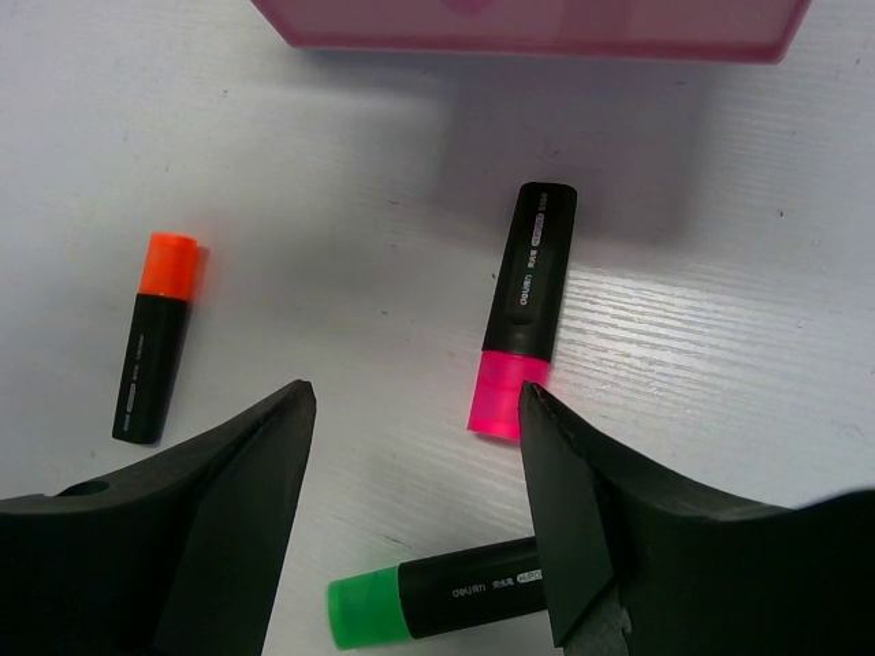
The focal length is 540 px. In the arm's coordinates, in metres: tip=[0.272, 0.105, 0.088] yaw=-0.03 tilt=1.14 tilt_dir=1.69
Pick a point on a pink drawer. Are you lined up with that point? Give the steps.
Pink drawer: pixel (547, 23)
Where the gripper would land if lowered straight down: (470, 413)
Offset right in the image ≈ 0.041 m
Offset up in the image ≈ 0.108 m
Image right, in the arm's axes = (cos(yaw), sin(yaw)) = (cos(-0.03), sin(-0.03)) = (1.000, -0.030)
Image up, in the arm's axes = (-sin(yaw), cos(yaw)) = (0.030, 1.000)
Move = offset right × image right + offset up × image up = 0.041 × (1.000, -0.030) + 0.108 × (0.030, 1.000) = (0.044, 0.107) m
Target = tip + move = (0.272, 0.105) + (0.044, 0.107) = (0.316, 0.212) m
Length of the move = √(0.044² + 0.107²) = 0.116 m
Lined up (within 0.02 m)? 0.116 ≥ 0.02, so no
